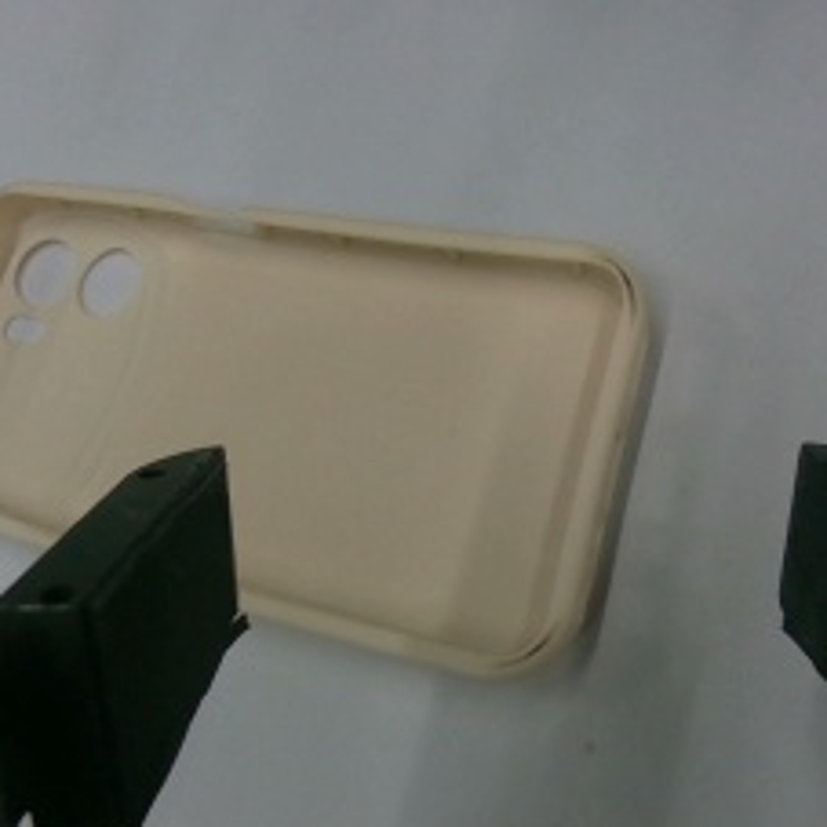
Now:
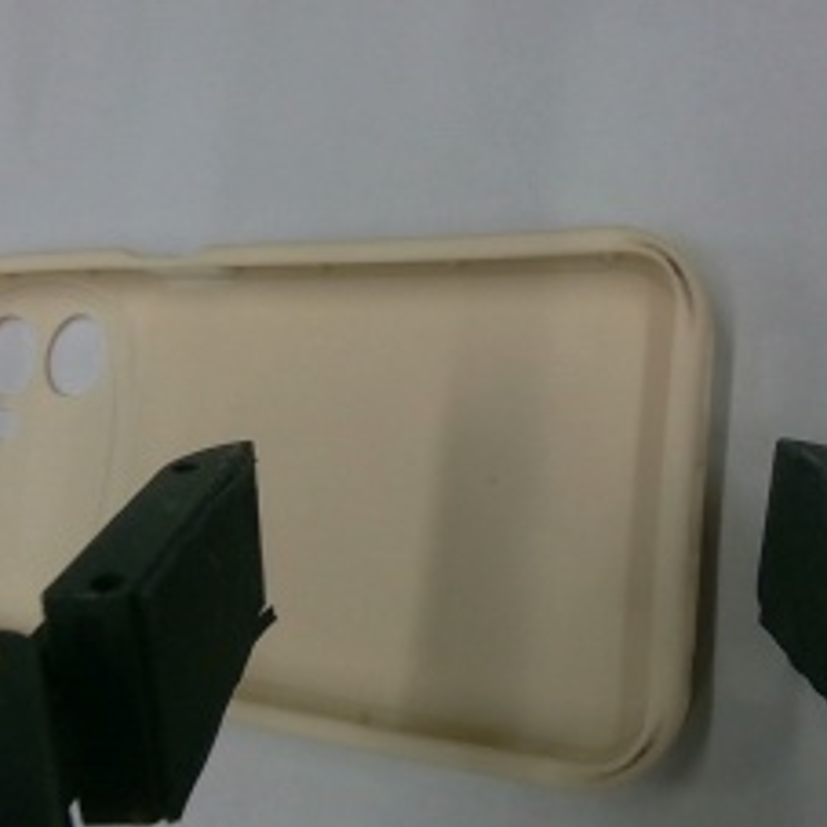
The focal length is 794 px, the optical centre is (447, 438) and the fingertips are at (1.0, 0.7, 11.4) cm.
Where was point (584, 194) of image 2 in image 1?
[566, 219]
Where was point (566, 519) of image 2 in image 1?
[506, 467]
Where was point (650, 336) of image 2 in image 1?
[598, 339]
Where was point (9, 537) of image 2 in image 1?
[9, 431]
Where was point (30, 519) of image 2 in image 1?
[36, 415]
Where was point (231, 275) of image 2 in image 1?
[263, 234]
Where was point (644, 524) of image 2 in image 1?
[568, 481]
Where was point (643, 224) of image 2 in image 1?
[608, 245]
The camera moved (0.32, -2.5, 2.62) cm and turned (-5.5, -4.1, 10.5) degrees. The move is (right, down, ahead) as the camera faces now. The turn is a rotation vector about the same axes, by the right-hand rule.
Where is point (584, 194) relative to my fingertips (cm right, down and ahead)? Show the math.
Match in image 1: (566, 219)
Lens distortion: small
Corrected for the turn = (566, 219) rotated by (5.5, 4.1, -10.5) degrees = (578, 107)
Parallax in y = 107 - 194 = -87 px
Pixels from centre = 107 - 438 = -331 px
Depth = (focal length · move down - pixels from centre · move ahead) / parallax = (794 · (-2.5) - (-331) · 2.62) / (-87) = (-1985 - (-867.22)) / (-87) = -1117.78 / (-87) = 12.8 cm
Right of the camera = (x - centre x) · depth / focal length = (584 - 447) · 12.8 / 794 = 2.2 cm
Down from the camera = (y - centre y) · depth / focal length = (194 - 438) · 12.8 / 794 = -3.9 cm
From the fingertips = (right, down, depth) - fingertips = (2.2, -3.9, 12.8) - (1.0, 0.7, 11.4) = (1.2, -4.6, 1.4) cm
Would closing now pinch that exact spot? no
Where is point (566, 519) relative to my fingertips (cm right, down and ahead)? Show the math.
Match in image 1: (506, 467)
Lens distortion: small
Corrected for the turn = (506, 467) rotated by (5.5, 4.1, -10.5) degrees = (561, 374)
Parallax in y = 374 - 519 = -145 px
Pixels from centre = 374 - 438 = -64 px
Depth = (focal length · move down - pixels from centre · move ahead) / parallax = (794 · (-2.5) - (-64) · 2.62) / (-145) = (-1985 - (-167.68)) / (-145) = -1817.32 / (-145) = 12.5 cm
Right of the camera = (x - centre x) · depth / focal length = (566 - 447) · 12.5 / 794 = 1.9 cm
Down from the camera = (y - centre y) · depth / focal length = (519 - 438) · 12.5 / 794 = 1.3 cm
From the fingertips = (right, down, depth) - fingertips = (1.9, 1.3, 12.5) - (1.0, 0.7, 11.4) = (0.9, 0.6, 1.1) cm
Would closing now pinch that exact spot? maybe
